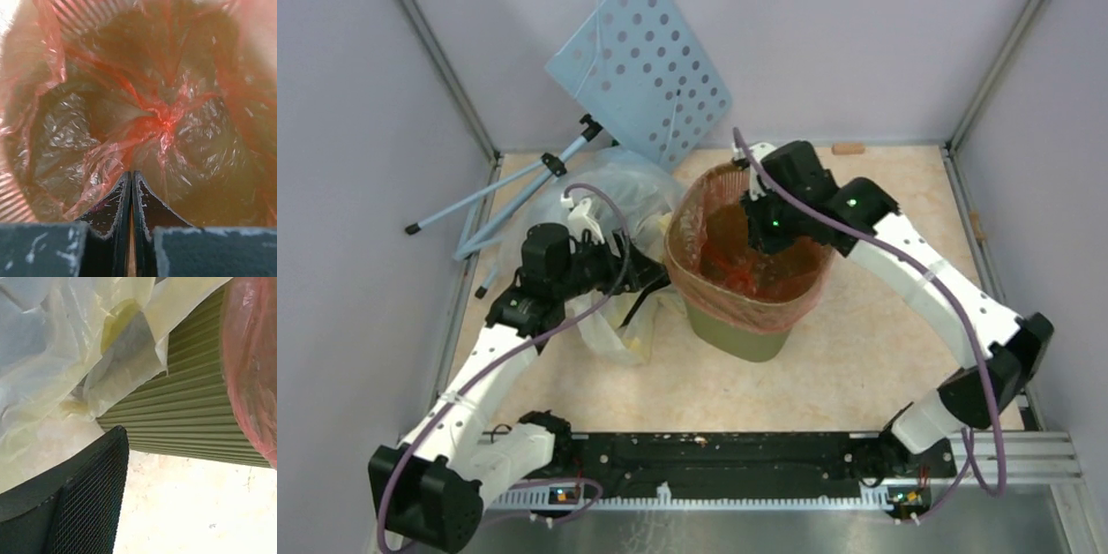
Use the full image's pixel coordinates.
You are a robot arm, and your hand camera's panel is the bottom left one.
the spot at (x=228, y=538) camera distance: 416 mm
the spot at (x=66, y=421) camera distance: 345 mm
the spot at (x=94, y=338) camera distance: 180 mm
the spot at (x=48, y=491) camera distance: 94 mm
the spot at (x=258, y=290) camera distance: 137 mm
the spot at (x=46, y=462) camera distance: 335 mm
